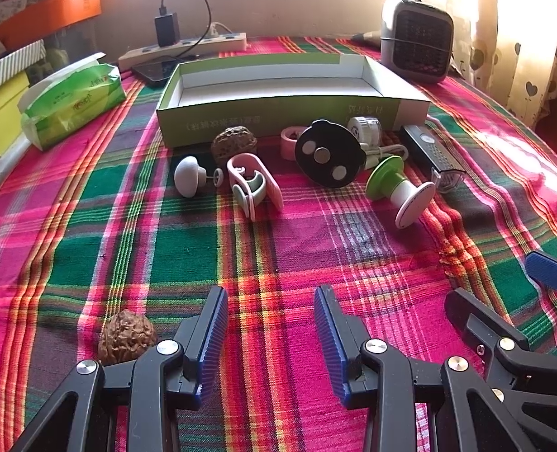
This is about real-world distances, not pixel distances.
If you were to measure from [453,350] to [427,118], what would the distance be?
0.819 ft

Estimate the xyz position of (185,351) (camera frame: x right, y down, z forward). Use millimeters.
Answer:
(-28, 38, 75)

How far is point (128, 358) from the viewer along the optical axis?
0.280ft

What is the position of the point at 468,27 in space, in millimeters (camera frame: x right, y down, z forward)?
(432, -441, 393)

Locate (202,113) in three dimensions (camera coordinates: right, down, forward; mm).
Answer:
(-57, -84, 191)

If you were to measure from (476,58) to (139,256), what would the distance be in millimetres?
667

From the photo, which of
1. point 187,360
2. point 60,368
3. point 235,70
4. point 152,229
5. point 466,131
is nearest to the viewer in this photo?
point 187,360

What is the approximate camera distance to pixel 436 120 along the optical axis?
254 mm

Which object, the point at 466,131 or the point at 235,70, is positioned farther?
the point at 235,70

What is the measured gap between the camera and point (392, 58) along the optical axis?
0.34 metres

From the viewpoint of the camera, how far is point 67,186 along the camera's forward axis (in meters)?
0.18

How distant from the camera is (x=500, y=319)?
0.08 metres

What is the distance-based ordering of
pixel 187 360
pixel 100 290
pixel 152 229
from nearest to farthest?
pixel 187 360, pixel 100 290, pixel 152 229

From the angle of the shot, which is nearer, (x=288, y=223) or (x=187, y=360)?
(x=187, y=360)

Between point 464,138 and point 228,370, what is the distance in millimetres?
302

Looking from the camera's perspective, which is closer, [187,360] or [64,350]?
[187,360]

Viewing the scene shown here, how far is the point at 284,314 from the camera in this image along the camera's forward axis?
122 millimetres

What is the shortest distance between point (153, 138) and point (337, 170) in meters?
0.16

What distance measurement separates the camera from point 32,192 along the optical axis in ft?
0.59

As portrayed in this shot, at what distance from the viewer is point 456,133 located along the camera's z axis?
9.68 inches

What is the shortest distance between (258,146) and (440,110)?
241mm

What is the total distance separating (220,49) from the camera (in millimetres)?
426

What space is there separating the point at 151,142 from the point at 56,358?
7.41 inches
